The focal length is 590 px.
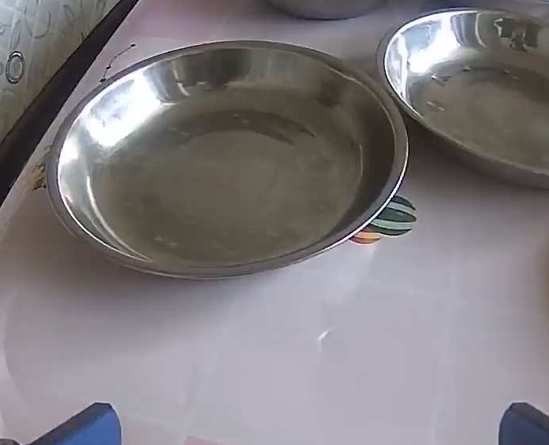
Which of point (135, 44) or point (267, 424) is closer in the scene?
point (267, 424)

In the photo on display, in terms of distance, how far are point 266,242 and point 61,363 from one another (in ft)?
0.40

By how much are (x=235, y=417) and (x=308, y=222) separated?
0.12 metres

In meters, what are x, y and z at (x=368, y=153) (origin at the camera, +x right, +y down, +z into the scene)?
(0.053, -0.039, 0.331)

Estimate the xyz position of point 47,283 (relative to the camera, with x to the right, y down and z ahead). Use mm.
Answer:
(-121, 31, 296)

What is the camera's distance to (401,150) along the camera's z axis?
12.07 inches

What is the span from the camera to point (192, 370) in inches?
10.25

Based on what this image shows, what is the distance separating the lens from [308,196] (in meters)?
0.33

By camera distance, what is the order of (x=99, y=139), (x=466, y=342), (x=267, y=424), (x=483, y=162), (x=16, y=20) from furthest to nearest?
1. (x=16, y=20)
2. (x=99, y=139)
3. (x=483, y=162)
4. (x=466, y=342)
5. (x=267, y=424)

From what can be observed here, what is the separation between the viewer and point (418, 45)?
0.40 meters

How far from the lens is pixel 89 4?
88.4cm

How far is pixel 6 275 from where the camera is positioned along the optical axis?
0.30 metres

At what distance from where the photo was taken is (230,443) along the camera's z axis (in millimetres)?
236

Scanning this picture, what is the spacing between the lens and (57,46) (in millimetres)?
815

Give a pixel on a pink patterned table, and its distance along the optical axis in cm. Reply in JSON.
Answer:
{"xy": [305, 350], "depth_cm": 26.6}

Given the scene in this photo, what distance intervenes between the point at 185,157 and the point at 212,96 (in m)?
0.05

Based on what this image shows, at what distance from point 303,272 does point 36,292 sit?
14.1 centimetres

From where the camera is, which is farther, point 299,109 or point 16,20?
point 16,20
